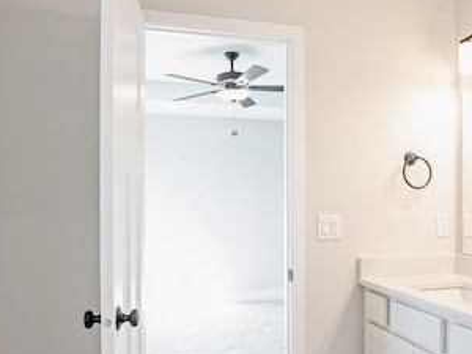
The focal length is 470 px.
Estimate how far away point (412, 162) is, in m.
2.389
